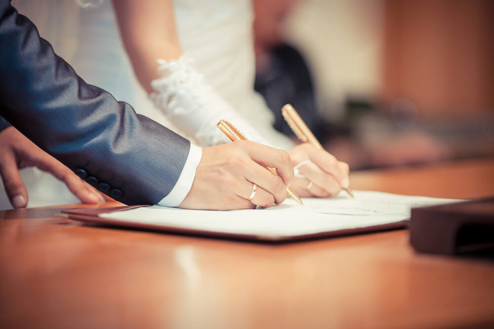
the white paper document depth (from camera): 0.556 metres
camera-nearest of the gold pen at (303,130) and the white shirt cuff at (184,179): the white shirt cuff
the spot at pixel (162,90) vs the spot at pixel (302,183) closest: the spot at pixel (302,183)
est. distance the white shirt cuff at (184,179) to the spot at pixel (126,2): 0.443 metres
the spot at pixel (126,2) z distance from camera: 0.956 metres
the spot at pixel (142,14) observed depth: 0.937 metres
